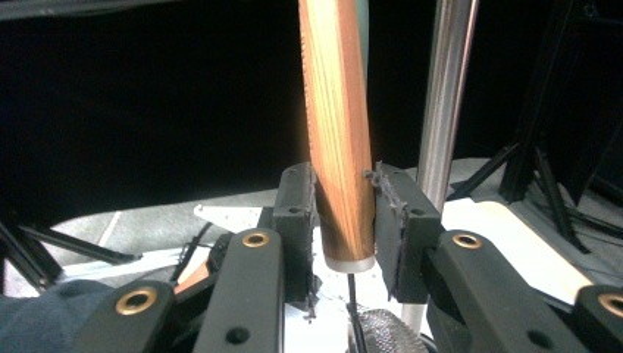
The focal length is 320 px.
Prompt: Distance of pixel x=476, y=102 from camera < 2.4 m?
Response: Yes.

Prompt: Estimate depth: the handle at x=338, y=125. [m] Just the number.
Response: 0.10

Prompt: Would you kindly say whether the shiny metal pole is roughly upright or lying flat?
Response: The metal pole is roughly upright, with a slight lean.

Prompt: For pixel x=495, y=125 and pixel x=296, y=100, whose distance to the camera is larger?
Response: pixel x=495, y=125

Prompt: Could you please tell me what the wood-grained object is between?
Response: The two gripper jaws

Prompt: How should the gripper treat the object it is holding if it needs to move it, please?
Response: Keep a firm, steady grip on it and move it slowly, clear of the metal pole beside it.

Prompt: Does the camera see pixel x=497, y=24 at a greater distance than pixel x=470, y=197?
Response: No.

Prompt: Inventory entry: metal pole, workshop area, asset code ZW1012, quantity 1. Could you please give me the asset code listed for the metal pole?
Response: The asset code listed for the metal pole is ZW1012.

